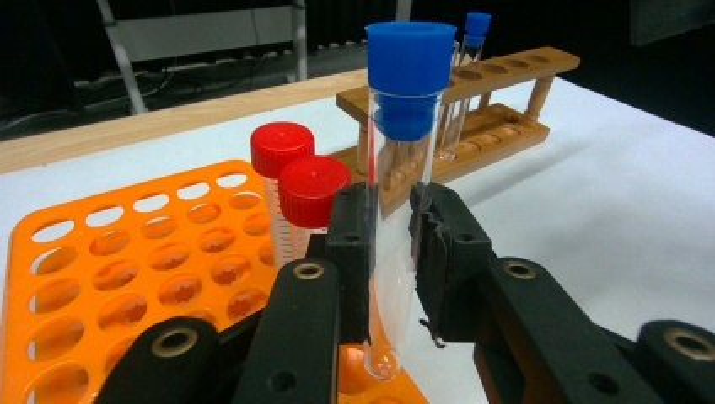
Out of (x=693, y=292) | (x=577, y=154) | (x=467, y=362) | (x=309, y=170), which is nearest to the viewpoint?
(x=309, y=170)

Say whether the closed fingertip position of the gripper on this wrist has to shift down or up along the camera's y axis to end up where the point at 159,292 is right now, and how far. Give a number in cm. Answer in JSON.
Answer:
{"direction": "down", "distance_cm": 3.1}

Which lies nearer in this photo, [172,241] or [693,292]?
[172,241]

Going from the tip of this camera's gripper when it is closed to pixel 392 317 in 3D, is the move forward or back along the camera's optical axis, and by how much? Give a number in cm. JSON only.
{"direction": "back", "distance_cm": 2.2}

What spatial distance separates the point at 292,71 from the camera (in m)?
2.064

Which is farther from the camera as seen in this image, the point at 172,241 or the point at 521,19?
the point at 521,19

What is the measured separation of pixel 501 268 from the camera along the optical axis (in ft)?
0.230

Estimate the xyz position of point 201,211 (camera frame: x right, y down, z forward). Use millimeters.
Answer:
(-86, 5, 201)

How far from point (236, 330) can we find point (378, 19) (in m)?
2.770

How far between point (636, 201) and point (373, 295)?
0.324 m

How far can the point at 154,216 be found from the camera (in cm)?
19.2

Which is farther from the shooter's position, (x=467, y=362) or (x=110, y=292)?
(x=467, y=362)

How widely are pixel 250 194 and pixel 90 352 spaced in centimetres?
10.6

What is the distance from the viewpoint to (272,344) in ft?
0.177

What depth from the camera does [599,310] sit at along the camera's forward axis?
22.2 centimetres

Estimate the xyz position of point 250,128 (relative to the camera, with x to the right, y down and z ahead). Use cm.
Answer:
(-10.5, -7.3, 35.9)

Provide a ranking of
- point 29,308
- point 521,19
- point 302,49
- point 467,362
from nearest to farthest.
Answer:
point 29,308 → point 467,362 → point 521,19 → point 302,49

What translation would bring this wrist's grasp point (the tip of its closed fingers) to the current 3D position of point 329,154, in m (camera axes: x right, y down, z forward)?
(-0.035, -0.052, 0.222)

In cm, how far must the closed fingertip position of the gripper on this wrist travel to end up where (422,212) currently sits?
3.8

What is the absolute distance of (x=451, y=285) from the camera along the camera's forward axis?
0.073 metres

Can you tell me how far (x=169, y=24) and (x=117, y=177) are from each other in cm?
145.4

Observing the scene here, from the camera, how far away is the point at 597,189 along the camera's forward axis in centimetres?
31.9

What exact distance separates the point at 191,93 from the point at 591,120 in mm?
1802

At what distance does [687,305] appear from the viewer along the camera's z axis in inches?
9.02

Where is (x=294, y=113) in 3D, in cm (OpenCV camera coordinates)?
(-6.7, -9.5, 38.9)

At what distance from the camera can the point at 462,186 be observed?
0.311m

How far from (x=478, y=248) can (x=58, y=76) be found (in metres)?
1.680
